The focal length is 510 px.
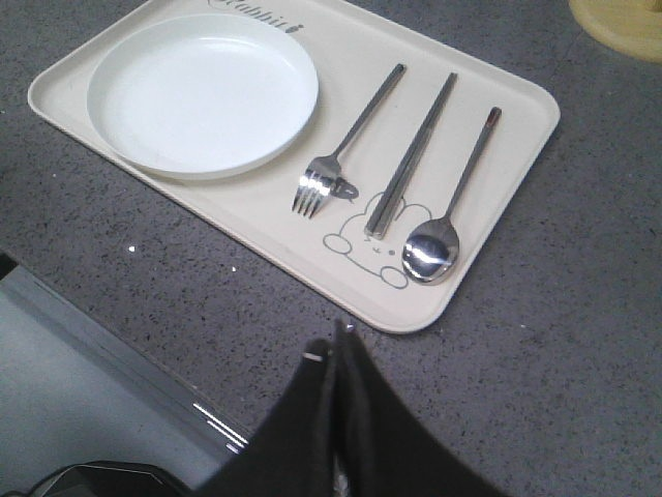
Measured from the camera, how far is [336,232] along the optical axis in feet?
1.202

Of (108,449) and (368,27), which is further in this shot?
(108,449)

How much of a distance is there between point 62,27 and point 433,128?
35.3 centimetres

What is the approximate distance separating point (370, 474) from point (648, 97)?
0.501 metres

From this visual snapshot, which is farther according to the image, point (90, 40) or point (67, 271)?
point (90, 40)

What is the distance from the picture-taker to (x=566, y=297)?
345 mm

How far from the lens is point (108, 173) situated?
1.275 ft

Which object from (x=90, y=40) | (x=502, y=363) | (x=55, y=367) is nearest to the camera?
(x=502, y=363)

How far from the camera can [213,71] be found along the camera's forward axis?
44.4cm

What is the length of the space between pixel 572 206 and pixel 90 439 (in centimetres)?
105.4

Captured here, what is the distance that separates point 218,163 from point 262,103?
7.2 centimetres

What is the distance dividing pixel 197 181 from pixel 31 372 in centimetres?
99.2

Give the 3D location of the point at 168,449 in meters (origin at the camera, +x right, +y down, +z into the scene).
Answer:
(-0.329, 0.438, 1.056)

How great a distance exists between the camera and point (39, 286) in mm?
343

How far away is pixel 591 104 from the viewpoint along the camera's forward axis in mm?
445

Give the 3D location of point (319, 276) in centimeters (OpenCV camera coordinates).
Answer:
(-0.6, 2.8, 34.7)

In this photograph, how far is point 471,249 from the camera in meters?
0.359

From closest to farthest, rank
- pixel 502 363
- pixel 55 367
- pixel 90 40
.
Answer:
pixel 502 363 → pixel 90 40 → pixel 55 367

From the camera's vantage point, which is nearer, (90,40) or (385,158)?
(385,158)

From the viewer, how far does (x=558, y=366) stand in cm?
32.0

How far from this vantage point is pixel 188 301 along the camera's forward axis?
1.104 feet

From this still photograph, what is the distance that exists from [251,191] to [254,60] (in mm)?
141

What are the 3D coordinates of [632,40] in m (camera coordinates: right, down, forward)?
(0.283, -0.182, 0.477)
